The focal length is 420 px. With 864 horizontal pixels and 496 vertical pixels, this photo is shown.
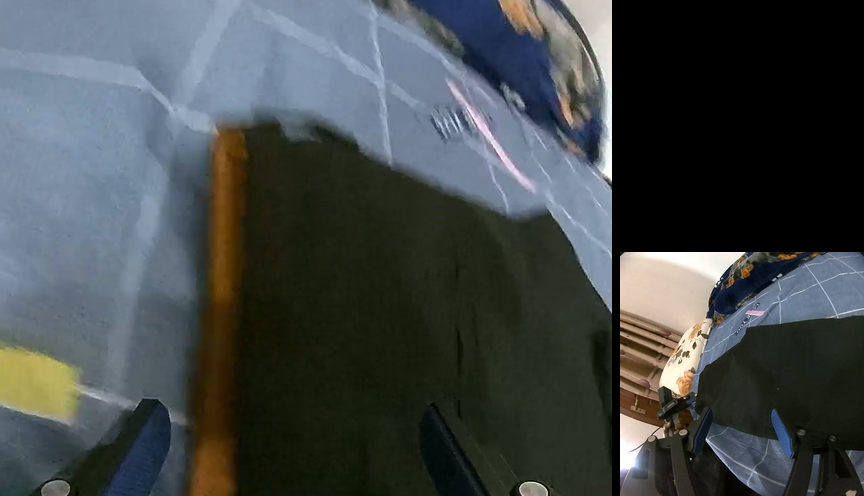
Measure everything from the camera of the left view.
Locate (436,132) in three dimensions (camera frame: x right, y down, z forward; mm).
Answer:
(104, -95, 318)

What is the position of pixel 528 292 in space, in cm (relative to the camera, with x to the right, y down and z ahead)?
(15.3, 2.7, 25.6)

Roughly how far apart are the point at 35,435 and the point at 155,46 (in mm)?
186

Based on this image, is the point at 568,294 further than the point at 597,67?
No

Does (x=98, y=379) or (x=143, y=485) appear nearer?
(x=143, y=485)

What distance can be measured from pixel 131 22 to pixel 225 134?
0.090 m

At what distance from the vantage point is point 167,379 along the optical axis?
0.125 metres

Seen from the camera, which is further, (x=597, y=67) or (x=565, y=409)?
(x=597, y=67)

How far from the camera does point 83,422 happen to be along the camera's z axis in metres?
0.103

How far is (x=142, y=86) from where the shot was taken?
173 mm

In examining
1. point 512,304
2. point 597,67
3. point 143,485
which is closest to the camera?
point 143,485

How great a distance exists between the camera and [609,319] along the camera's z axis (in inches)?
13.66

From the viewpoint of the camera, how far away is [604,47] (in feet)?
2.033

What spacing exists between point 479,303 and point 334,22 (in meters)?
0.252

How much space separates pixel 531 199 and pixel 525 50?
0.848 feet

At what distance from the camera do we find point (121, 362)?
0.388 feet

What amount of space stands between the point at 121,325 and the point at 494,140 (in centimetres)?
39.7

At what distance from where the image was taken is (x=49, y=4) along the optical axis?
0.162 m

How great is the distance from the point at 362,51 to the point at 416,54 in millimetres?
102

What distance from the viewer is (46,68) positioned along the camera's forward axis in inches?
5.75

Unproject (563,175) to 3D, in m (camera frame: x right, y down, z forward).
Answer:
(0.371, -0.114, 0.517)

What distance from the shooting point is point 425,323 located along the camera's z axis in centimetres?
18.8

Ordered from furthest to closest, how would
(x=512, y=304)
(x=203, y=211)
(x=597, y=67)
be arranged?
(x=597, y=67)
(x=512, y=304)
(x=203, y=211)
